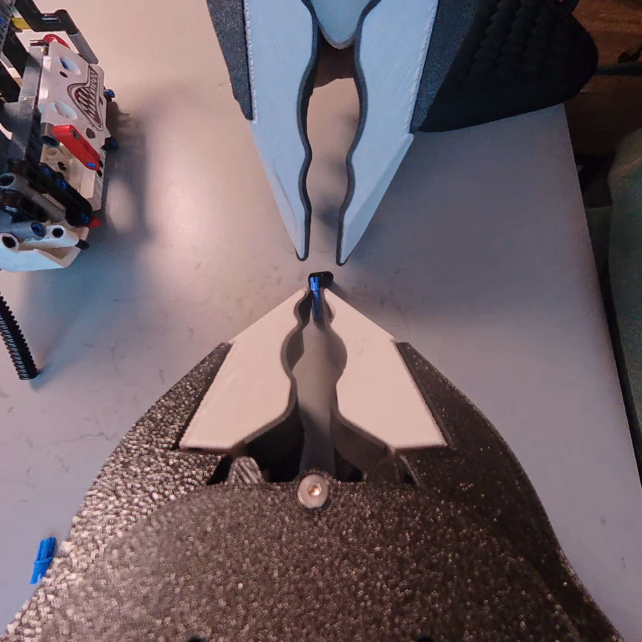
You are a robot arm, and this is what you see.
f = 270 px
1. Distance of pixel (502, 31) from camera < 4.6 inches?
(a) Yes (b) No
(b)
2. Find the distance between pixel (532, 69) and pixel (409, 68).
(a) 4.1 inches (b) 7.0 inches
(b)
3. Estimate the camera's range to pixel (532, 69).
(a) 3.6 inches (b) 7.7 inches
(b)
4. how far away is pixel (310, 257) from pixel (628, 26)
(a) 93.7 inches (b) 64.3 inches
(a)
5. please estimate depth for pixel (93, 120)
(a) 6.1 inches (b) 12.6 inches
(a)
6. Please tell me the depth of pixel (409, 68) as seen from the camera.
(a) 20.5 inches (b) 3.9 inches (c) 6.8 inches (d) 11.8 inches
(b)
7. depth check: pixel (445, 134) vs pixel (310, 257), which is farther
(a) pixel (310, 257) (b) pixel (445, 134)
(b)
